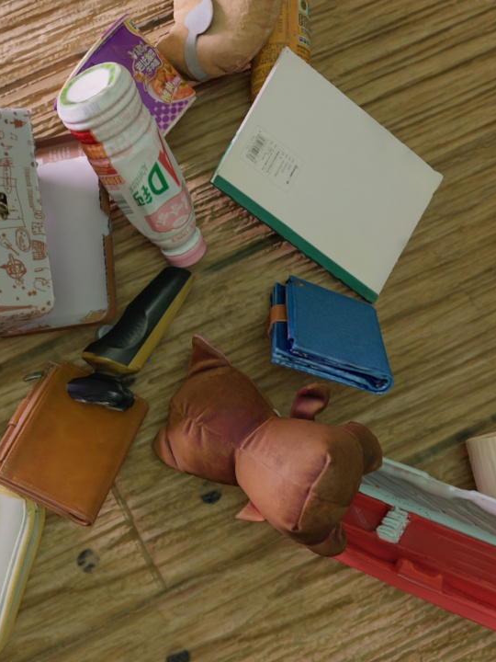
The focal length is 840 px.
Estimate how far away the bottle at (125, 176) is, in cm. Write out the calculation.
Edges: (84, 70), (188, 267)
Physical size ≈ 19.6 cm
Size in the image = √((188 − 84)² + (267 − 70)²) = 223 px
Distance = focal length × physical size / size in the image = 840 × 19.6 / 223 = 73.8 cm
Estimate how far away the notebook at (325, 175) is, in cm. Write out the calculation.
Edges: (247, 111), (411, 236)
Physical size ≈ 19.3 cm
Size in the image = √((411 − 247)² + (236 − 111)²) = 206 px
Distance = focal length × physical size / size in the image = 840 × 19.3 / 206 = 78.7 cm
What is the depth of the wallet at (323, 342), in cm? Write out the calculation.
Edges: (268, 326), (389, 364)
Physical size ≈ 11.3 cm
Size in the image = √((389 − 268)² + (364 − 326)²) = 127 px
Distance = focal length × physical size / size in the image = 840 × 11.3 / 127 = 74.7 cm
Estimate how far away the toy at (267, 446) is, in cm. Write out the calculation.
Edges: (170, 401), (361, 483)
Physical size ≈ 17.9 cm
Size in the image = √((361 − 170)² + (483 − 401)²) = 208 px
Distance = focal length × physical size / size in the image = 840 × 17.9 / 208 = 72.3 cm
